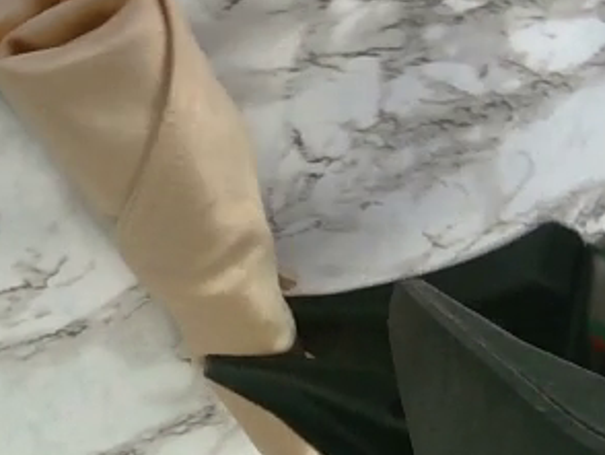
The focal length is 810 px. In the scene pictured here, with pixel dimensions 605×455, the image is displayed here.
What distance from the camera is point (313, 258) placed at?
12.80 inches

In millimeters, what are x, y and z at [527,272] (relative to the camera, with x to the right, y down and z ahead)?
(58, 12, 221)

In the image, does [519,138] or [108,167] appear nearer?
[108,167]

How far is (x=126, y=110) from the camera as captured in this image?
0.613 ft

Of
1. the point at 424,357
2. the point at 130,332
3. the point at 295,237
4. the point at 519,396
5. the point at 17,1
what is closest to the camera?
the point at 519,396

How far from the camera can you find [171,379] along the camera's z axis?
0.311 meters

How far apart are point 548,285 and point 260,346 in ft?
0.305

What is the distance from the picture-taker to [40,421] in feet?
0.905

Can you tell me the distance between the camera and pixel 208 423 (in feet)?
1.128

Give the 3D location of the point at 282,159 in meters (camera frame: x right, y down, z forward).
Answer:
(-0.007, -0.024, 0.281)

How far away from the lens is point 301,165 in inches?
11.36

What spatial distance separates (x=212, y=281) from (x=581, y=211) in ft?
0.939

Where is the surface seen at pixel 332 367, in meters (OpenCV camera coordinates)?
(0.009, 0.043, 0.252)

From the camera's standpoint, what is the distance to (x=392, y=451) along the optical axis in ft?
0.846

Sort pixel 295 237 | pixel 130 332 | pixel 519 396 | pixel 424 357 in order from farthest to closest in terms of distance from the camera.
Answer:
pixel 295 237 > pixel 130 332 > pixel 424 357 > pixel 519 396

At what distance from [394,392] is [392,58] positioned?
0.118 meters

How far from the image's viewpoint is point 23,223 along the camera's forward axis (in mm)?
224

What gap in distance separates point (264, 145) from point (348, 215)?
65mm

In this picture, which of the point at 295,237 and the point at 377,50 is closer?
the point at 377,50

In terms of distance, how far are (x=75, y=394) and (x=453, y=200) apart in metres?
0.185

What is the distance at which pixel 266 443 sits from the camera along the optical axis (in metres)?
0.307

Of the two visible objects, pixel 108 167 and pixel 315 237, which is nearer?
pixel 108 167

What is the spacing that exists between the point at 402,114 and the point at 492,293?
0.338ft
